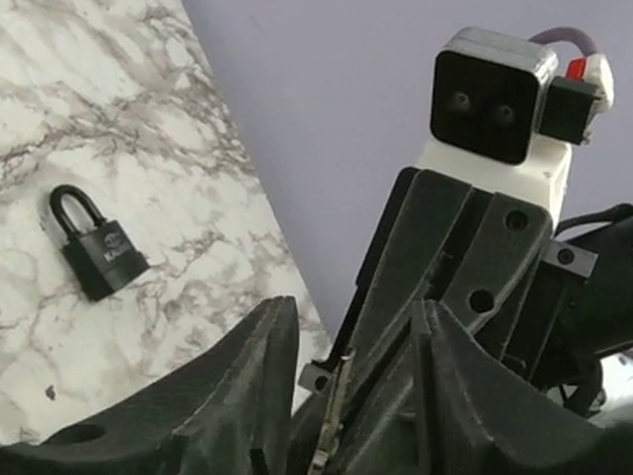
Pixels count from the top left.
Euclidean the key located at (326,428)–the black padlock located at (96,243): 36.9 cm
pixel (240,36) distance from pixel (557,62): 69.7 cm
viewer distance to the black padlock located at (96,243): 48.8 cm
